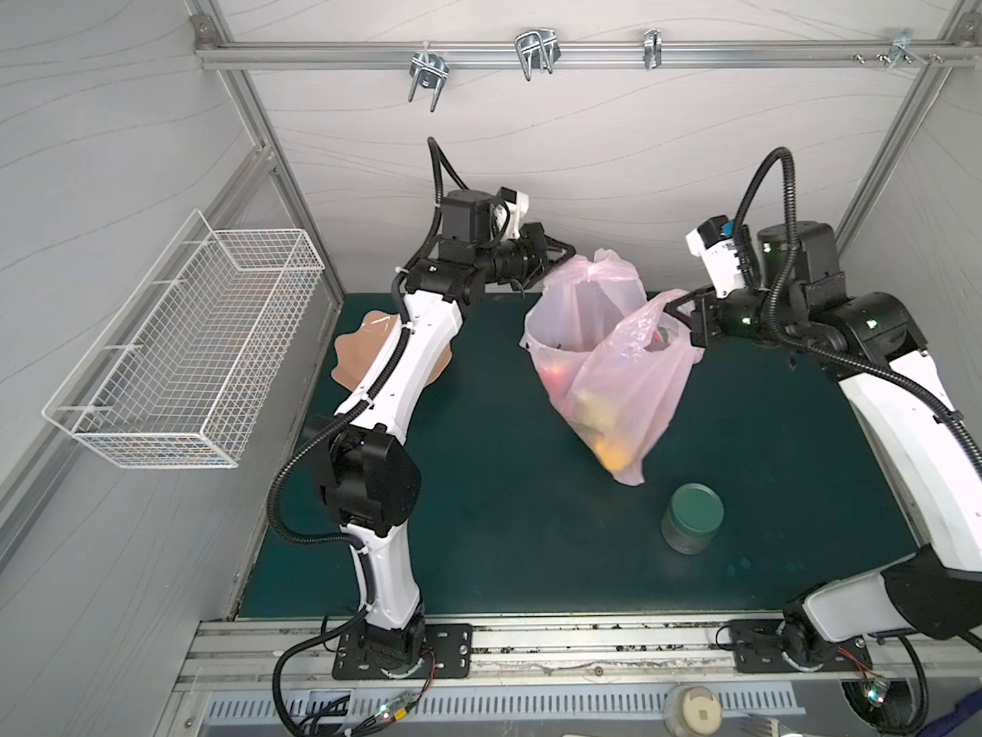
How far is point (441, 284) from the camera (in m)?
0.60
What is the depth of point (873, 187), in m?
1.03
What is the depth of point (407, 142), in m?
0.97
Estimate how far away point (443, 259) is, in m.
0.65
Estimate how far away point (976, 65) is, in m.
0.81
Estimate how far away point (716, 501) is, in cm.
79.6
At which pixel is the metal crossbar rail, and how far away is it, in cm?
(875, 52), 81.7 cm
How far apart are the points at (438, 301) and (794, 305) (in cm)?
38.4
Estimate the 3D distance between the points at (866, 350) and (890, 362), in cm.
2.3
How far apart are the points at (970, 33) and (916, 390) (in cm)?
75.5
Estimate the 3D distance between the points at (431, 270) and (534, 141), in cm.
46.4
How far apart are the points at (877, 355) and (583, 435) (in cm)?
55.9
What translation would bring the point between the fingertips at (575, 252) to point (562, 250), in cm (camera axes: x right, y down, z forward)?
-2.1, -0.1, -1.0
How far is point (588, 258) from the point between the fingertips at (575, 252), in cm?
3.7
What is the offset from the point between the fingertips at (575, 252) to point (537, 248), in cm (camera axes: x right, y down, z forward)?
-5.7, 0.9, -8.3
